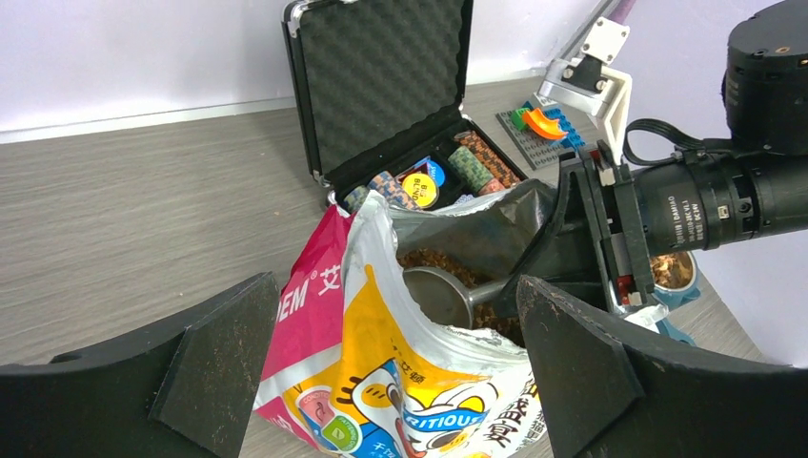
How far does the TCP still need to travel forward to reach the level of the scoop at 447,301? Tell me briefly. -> 7.9 centimetres along the approach axis.
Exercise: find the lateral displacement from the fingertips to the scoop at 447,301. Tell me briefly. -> 3.6 centimetres right to line up with the scoop at 447,301.
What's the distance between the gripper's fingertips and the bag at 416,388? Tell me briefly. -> 10.6 centimetres.
